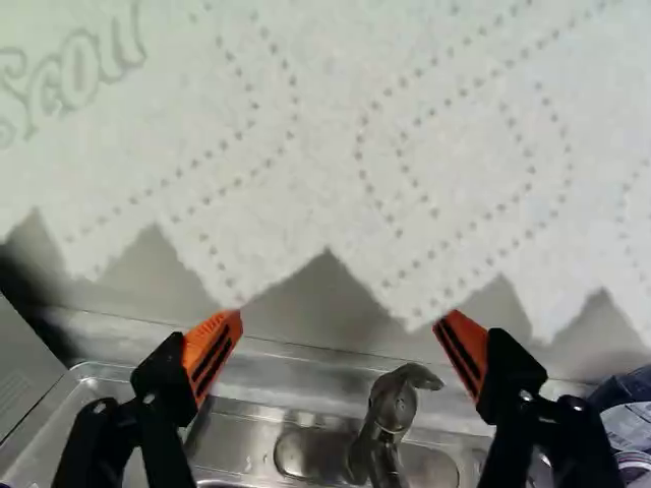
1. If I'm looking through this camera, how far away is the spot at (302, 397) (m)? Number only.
0.408
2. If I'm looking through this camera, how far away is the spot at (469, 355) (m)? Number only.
0.130
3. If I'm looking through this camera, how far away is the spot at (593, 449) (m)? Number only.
0.082
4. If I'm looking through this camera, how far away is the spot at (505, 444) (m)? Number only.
0.086
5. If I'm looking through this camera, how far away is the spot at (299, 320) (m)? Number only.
0.357
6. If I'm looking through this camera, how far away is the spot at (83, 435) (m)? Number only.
0.089
